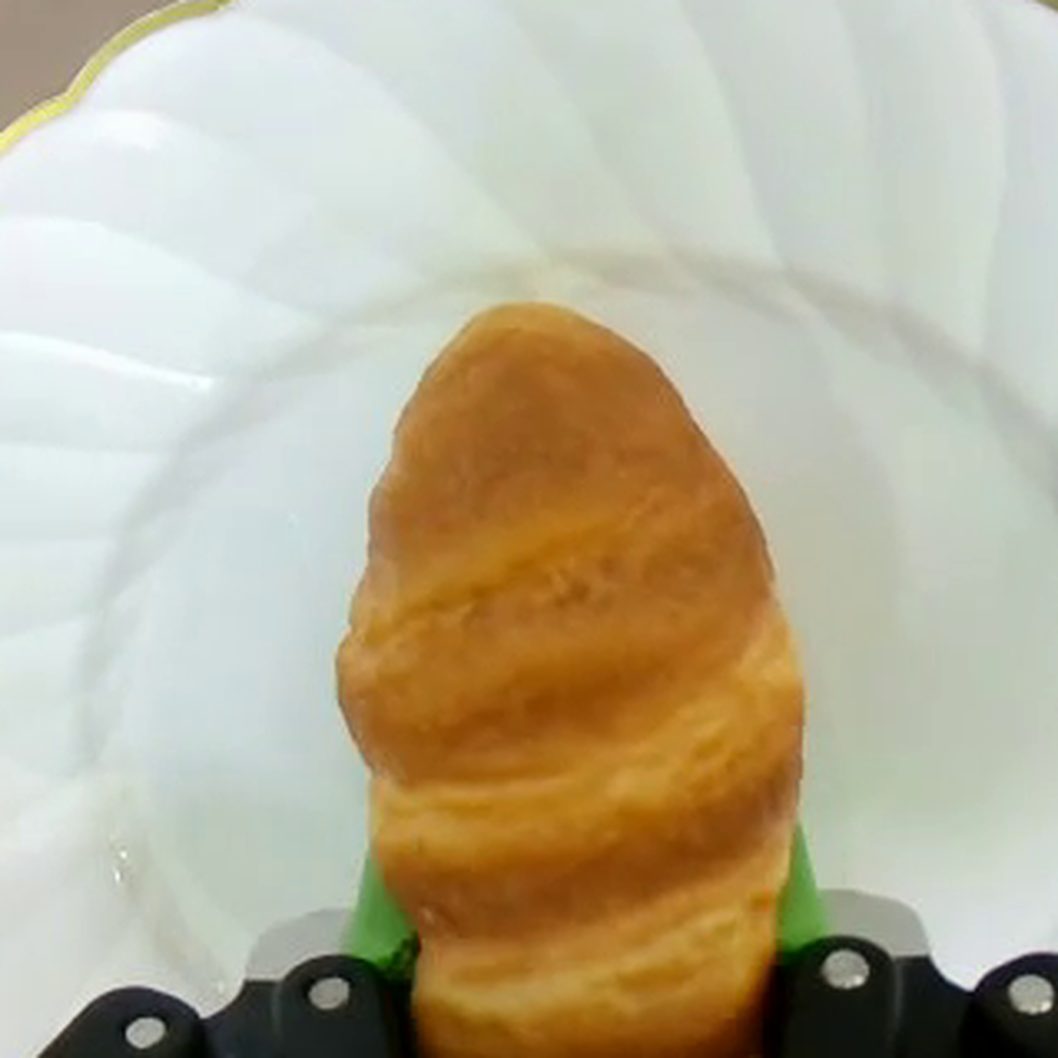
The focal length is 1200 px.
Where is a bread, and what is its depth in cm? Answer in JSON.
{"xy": [582, 754], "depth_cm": 10.2}
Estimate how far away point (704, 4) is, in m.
0.109
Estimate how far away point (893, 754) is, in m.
0.142
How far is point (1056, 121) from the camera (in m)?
0.109
